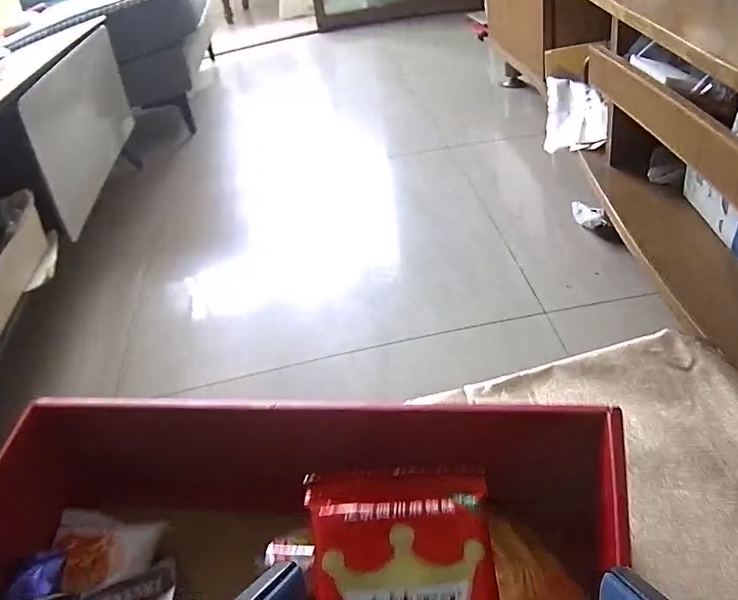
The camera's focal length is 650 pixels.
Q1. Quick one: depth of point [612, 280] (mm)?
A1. 858

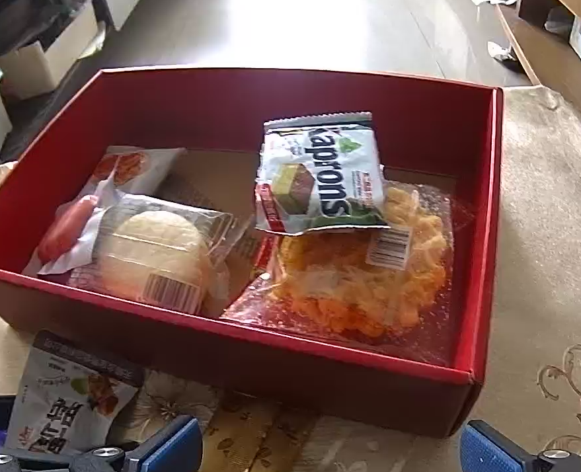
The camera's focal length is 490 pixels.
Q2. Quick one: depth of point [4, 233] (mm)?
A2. 271

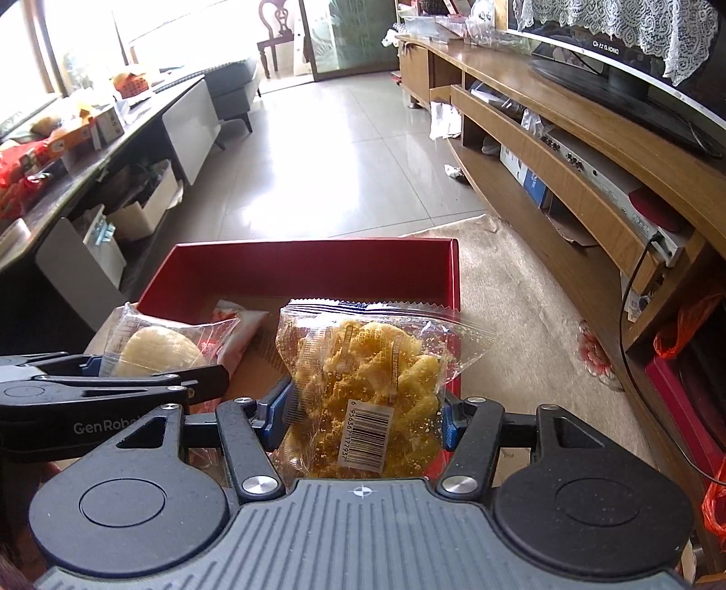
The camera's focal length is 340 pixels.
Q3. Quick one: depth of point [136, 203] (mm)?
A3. 658

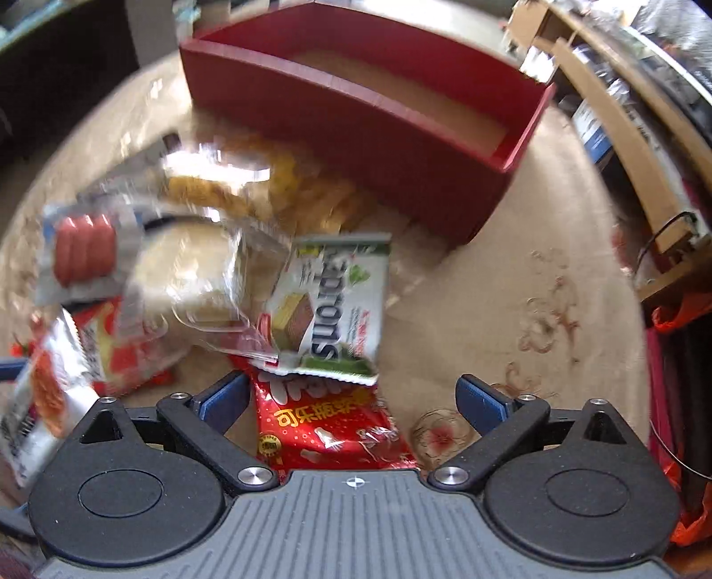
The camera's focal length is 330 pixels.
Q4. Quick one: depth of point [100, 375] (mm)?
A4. 140

